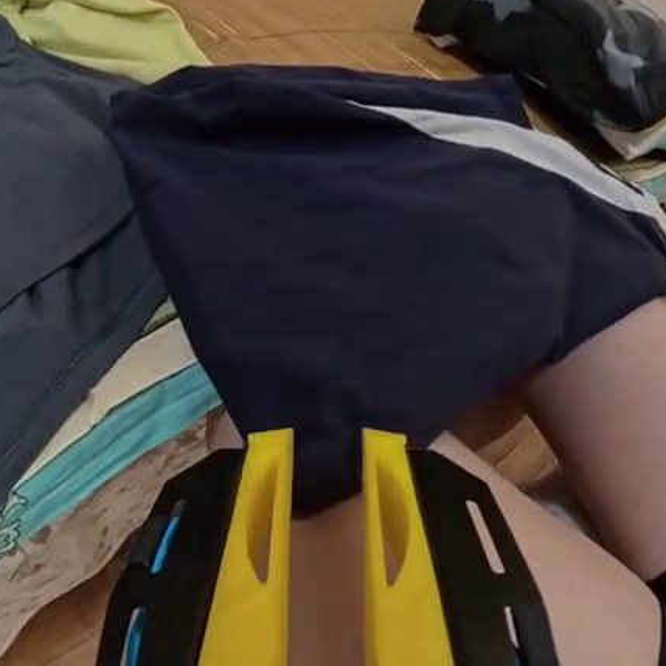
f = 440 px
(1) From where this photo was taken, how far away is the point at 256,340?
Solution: 19.3 centimetres
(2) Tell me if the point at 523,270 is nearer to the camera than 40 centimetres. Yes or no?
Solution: yes
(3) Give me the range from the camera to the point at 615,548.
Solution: 23.2 centimetres
